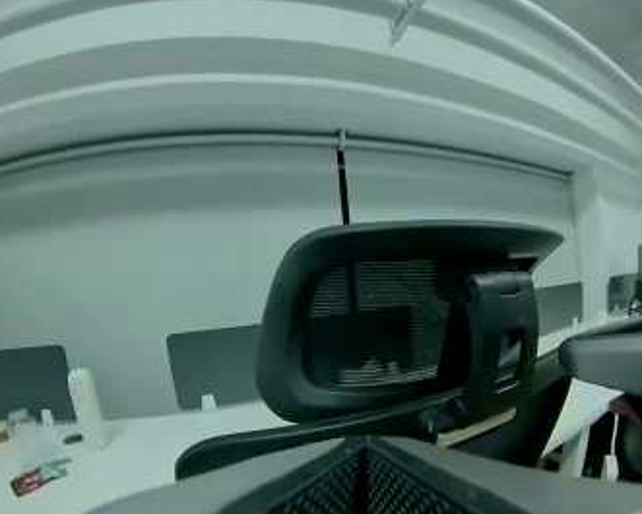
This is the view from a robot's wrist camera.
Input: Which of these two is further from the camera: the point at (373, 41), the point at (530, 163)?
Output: point at (530, 163)
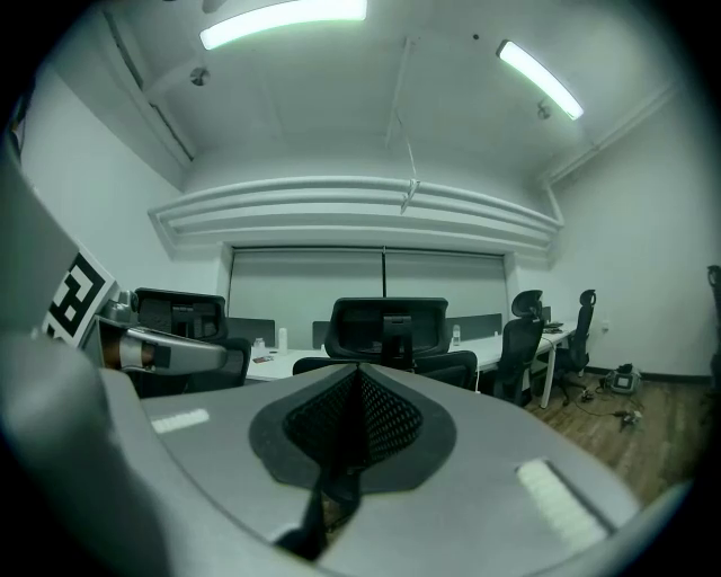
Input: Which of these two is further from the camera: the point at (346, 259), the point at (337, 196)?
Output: point at (346, 259)
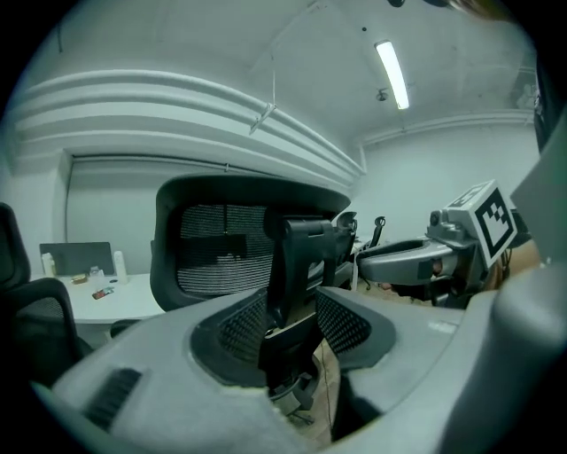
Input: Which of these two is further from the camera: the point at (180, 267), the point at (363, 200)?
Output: point at (363, 200)
